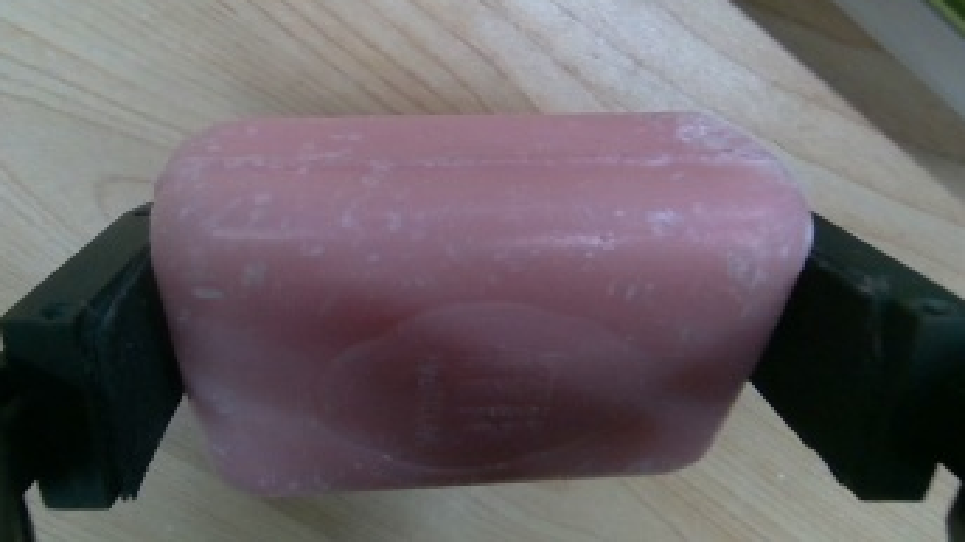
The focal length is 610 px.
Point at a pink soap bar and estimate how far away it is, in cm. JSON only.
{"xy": [472, 293], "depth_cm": 6.3}
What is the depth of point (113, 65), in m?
0.116
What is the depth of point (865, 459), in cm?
6.6
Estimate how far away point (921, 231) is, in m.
0.129
